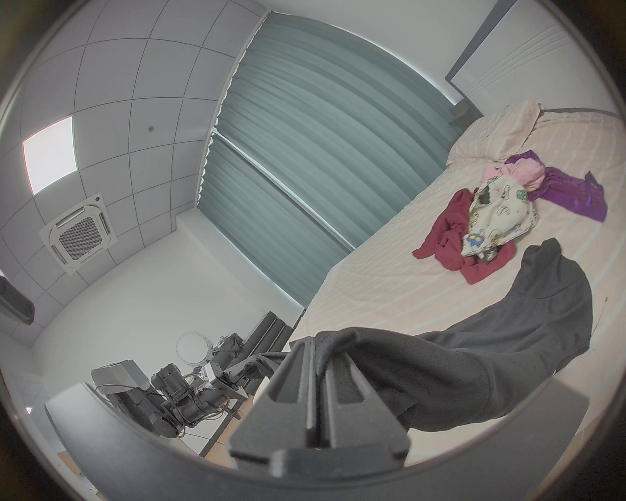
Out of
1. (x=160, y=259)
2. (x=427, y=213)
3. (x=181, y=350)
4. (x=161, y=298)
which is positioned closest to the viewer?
(x=427, y=213)

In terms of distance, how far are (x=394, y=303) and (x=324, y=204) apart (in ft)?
4.97

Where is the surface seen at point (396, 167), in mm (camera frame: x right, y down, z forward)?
(802, -787, 1399)

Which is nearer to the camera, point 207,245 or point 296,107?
point 296,107

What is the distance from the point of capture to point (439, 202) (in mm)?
769

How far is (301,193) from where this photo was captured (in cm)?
193.4

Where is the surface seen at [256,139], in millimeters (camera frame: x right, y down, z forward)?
(-690, -1363, 1786)

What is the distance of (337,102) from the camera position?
1.28 m

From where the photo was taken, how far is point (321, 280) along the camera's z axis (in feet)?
8.29

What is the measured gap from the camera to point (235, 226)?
2696 mm

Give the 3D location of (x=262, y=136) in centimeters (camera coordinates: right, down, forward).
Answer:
(-59.5, -136.0, 174.3)

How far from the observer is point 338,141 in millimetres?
1481

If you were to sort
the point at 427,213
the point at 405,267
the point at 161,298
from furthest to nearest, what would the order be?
the point at 161,298 → the point at 427,213 → the point at 405,267

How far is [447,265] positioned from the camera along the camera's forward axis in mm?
432

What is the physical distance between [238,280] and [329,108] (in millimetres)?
2679

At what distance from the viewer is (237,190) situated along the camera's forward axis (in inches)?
90.64

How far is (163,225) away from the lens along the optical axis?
2408 mm

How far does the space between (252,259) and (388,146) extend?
263.8 centimetres

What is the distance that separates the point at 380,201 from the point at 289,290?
2126 mm

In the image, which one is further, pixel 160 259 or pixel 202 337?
pixel 160 259

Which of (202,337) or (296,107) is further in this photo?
(202,337)

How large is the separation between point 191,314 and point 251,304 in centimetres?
102.3

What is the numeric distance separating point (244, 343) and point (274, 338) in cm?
48.3
